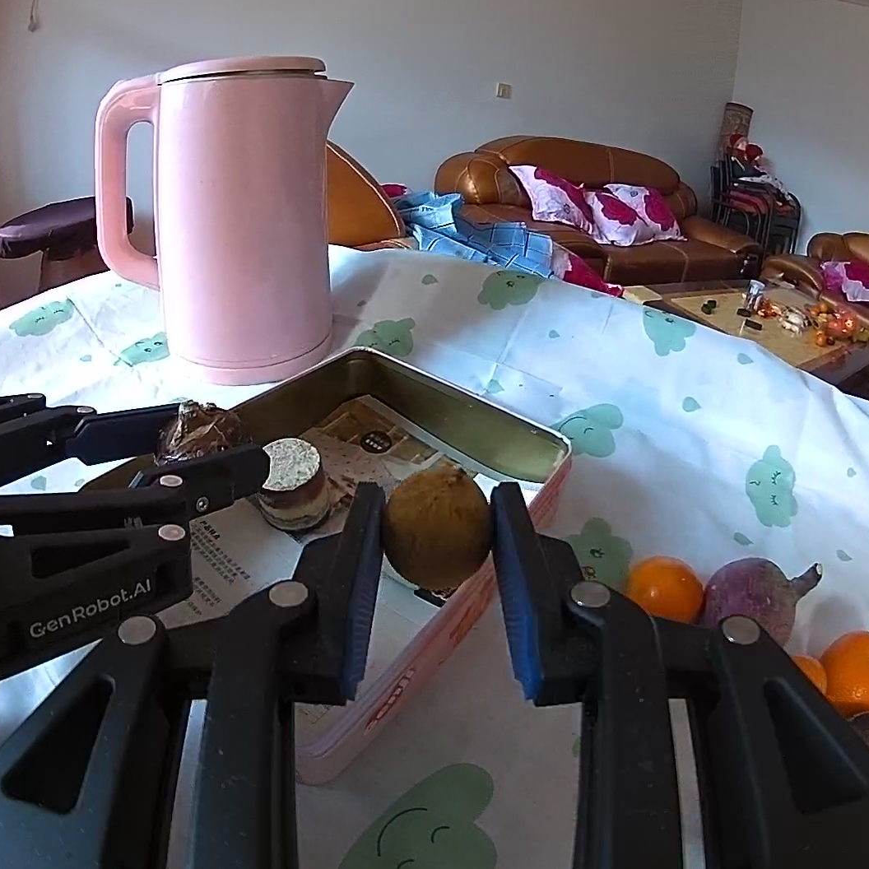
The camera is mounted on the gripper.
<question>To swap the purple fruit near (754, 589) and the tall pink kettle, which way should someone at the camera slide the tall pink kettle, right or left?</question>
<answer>Right</answer>
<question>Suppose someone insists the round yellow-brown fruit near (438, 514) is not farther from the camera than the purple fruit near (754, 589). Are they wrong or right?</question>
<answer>Right</answer>
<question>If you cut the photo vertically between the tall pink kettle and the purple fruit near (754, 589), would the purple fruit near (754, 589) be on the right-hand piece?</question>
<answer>Yes</answer>
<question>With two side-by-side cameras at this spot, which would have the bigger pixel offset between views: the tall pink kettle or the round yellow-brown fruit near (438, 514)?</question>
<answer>The round yellow-brown fruit</answer>
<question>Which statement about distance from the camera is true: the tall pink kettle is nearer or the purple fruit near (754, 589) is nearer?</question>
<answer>The purple fruit is nearer</answer>
